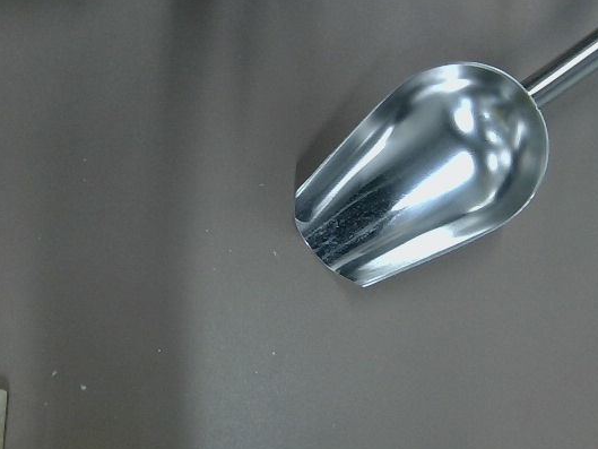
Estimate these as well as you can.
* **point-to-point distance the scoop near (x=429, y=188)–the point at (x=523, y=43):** 111 mm
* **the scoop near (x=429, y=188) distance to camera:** 302 mm
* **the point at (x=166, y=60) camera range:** 307 mm
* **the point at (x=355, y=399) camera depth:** 337 mm
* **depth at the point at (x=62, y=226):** 314 mm
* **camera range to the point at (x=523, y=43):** 317 mm
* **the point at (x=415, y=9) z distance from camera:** 311 mm
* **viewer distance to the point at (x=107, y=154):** 311 mm
